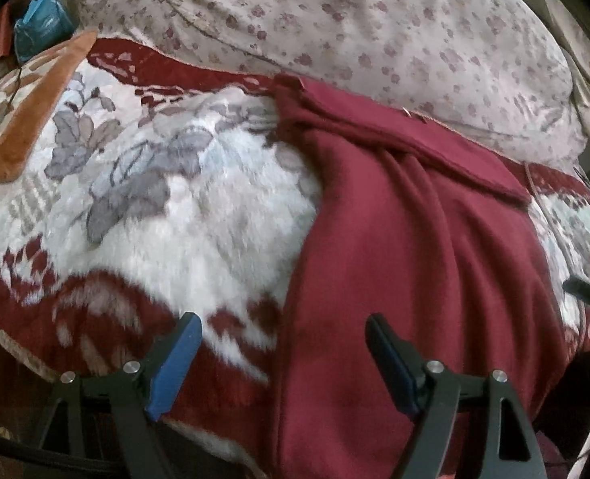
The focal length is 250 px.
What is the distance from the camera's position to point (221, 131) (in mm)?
226

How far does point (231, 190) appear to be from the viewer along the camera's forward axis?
18.0 cm

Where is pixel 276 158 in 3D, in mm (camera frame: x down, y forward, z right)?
(-70, 205, -16)

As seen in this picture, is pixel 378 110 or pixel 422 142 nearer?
pixel 422 142

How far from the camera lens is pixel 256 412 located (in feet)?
0.371

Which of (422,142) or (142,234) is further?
(422,142)

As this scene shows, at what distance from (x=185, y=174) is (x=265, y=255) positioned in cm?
9.3

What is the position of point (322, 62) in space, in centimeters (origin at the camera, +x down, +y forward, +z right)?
(-32.6, 36.9, 5.4)

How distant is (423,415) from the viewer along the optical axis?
4.9 cm

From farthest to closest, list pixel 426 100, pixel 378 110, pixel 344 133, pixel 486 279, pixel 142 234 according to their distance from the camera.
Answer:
pixel 426 100 > pixel 378 110 > pixel 344 133 > pixel 486 279 > pixel 142 234

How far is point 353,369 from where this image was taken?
0.410 feet

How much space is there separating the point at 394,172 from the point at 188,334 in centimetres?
20.5

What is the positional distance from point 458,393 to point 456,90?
56.3 cm

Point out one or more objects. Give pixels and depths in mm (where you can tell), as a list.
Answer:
- furry white-and-red floral blanket (190, 220): 162 mm
- blue bag (42, 23)
- orange-brown cloth (17, 132)
- pale flowered quilt (327, 40): 343 mm
- dark red garment (407, 260): 161 mm

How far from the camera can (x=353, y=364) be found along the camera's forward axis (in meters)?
0.126

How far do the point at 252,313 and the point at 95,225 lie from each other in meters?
0.141

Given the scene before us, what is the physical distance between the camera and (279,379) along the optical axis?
0.116 meters

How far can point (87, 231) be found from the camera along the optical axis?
0.145m
